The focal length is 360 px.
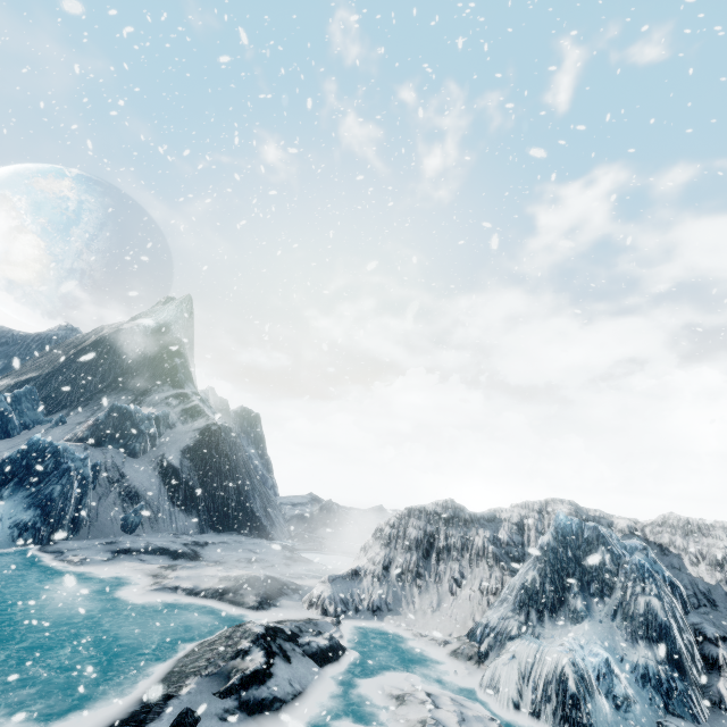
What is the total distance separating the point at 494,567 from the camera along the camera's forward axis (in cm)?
1742

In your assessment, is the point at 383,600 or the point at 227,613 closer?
the point at 227,613

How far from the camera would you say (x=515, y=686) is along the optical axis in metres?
10.0

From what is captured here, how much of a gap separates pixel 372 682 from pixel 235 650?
3.95m

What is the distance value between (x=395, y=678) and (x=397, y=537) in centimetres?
877

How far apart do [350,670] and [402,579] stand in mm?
6930

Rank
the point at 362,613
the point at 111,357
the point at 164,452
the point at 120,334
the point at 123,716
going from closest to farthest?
1. the point at 123,716
2. the point at 362,613
3. the point at 164,452
4. the point at 111,357
5. the point at 120,334

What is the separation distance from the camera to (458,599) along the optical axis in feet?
53.8

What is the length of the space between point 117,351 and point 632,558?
56849 millimetres

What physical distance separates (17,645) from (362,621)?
36.6ft

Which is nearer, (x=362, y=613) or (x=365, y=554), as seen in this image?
(x=362, y=613)

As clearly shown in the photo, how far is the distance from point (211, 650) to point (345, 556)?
2347 cm

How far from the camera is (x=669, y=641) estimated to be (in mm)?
11719

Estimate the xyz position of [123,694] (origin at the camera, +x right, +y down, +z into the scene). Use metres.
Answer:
(-5.59, 7.71, 8.46)

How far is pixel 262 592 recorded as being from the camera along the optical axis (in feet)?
52.6

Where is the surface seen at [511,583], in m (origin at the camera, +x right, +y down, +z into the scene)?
(6.33, 9.39, 15.52)

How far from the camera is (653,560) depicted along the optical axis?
15.3 meters

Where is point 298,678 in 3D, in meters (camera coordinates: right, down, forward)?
(-1.70, 8.19, 9.45)

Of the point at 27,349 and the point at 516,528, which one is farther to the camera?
the point at 27,349

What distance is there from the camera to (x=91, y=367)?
4569 cm

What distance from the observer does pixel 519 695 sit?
9820 millimetres

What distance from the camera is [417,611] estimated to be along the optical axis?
52.3ft

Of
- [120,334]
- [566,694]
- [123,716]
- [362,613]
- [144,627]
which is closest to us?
[123,716]
